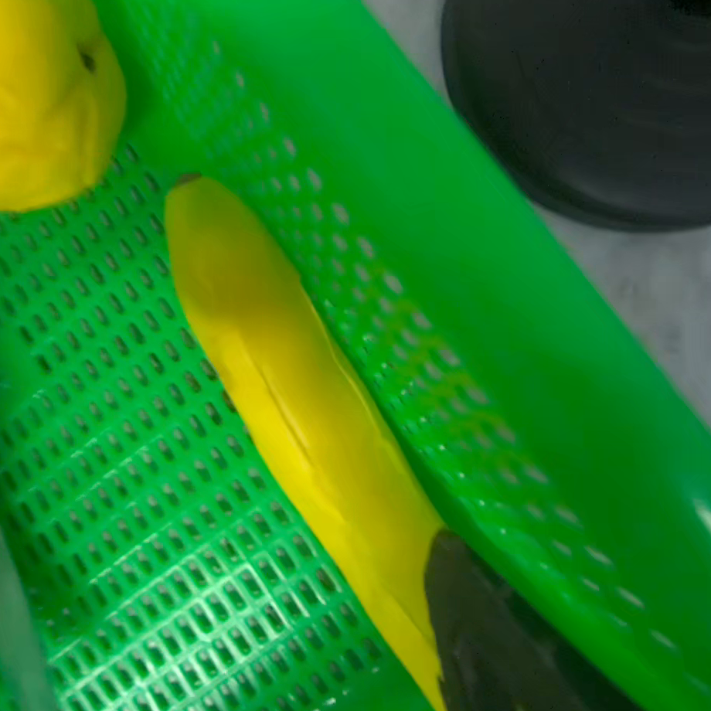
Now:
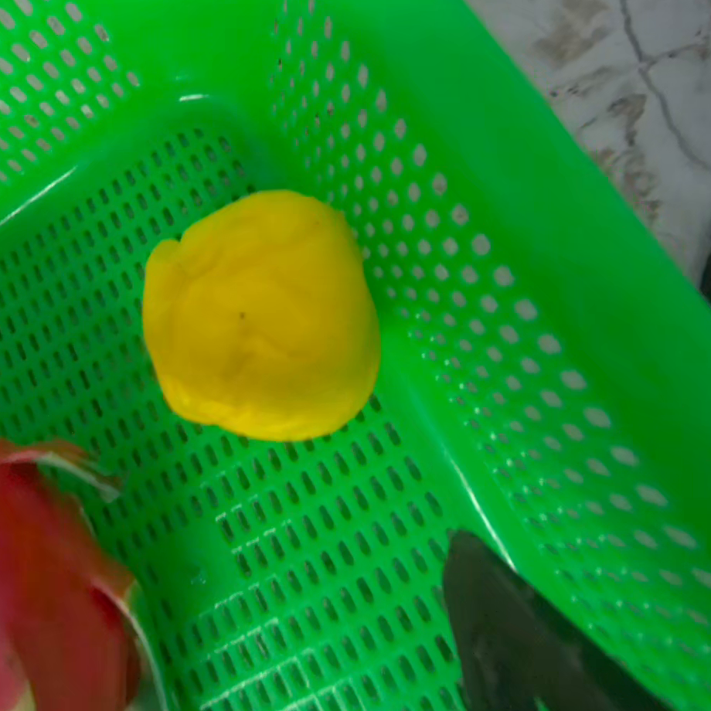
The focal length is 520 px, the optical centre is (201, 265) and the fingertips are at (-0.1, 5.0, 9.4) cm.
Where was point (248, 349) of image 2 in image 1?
out of view
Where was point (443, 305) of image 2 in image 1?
[158, 44]
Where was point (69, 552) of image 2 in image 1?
out of view
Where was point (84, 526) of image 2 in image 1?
out of view
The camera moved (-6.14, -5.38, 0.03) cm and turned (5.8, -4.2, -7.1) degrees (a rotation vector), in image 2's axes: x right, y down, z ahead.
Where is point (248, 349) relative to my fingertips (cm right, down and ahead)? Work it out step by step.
Same point in image 1: out of view, so can't triangulate
Depth ≈ 13.7 cm
Right of the camera = (x − centre x) × depth ÷ focal length = (248 − 201) × 13.7 ÷ 520 = 1.2 cm
Down from the camera = (y − centre y) × depth ÷ focal length = (349 − 265) × 13.7 ÷ 520 = 2.2 cm
From the fingertips = (right, down, depth) − fingertips = (1.2, 2.2, 13.7) − (-0.1, 5.0, 9.4) = (1.3, -2.8, 4.3) cm
Between the fingers? no
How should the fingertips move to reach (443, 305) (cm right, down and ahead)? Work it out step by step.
Same point in image 1: (158, 44)
Lens distortion: small
Corrected for the turn = (158, 44) rotated by (-5.8, 4.2, 7.1) degrees = (220, 103)
Disparity in x = 220 − 443 = -223 px
Pixels from centre = 220 − 201 = 19 px
Depth = (focal length × move right − pixels from centre × move ahead) ÷ disparity = (520 × (-6.14) − 19 × 0.03) ÷ (-223) = (-3192.8 − 0.57) ÷ (-223) = -3193.37 ÷ (-223) = 14.3 cm
Right of the camera = (x − centre x) × depth ÷ focal length = (443 − 201) × 14.3 ÷ 520 = 6.7 cm
Down from the camera = (y − centre y) × depth ÷ focal length = (305 − 265) × 14.3 ÷ 520 = 1.1 cm
From the fingertips = (right, down, depth) − fingertips = (6.7, 1.1, 14.3) − (-0.1, 5.0, 9.4) = (6.8, -3.9, 4.9) cm
Between the fingers? no
